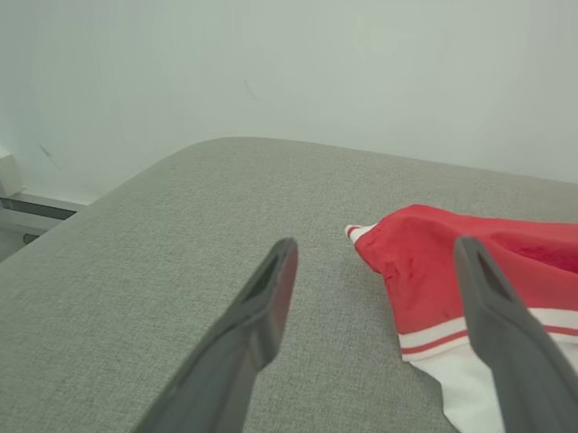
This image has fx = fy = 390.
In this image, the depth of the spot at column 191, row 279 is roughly 11.1 inches.
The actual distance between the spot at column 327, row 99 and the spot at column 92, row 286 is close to 18.7 inches.
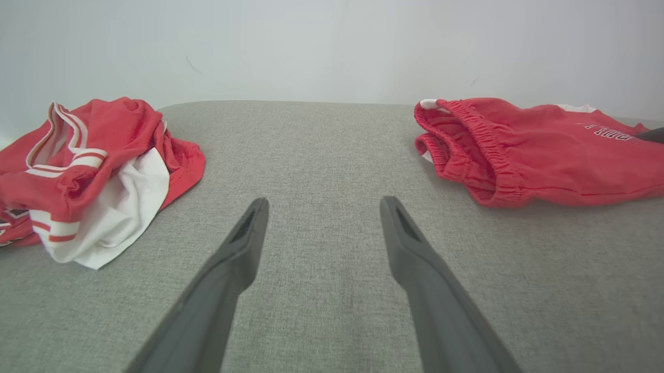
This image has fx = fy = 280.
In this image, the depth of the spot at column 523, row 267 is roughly 7.1 inches.
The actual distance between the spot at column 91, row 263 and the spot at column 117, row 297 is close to 1.4 inches.
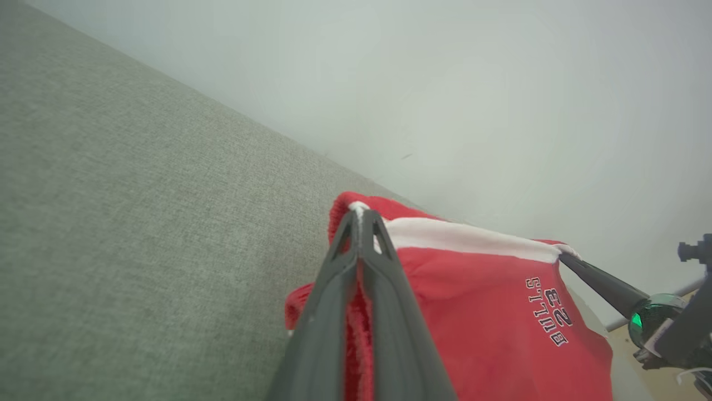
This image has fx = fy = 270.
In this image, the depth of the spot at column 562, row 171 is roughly 19.6 inches.
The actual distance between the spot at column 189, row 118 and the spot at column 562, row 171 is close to 23.5 inches.
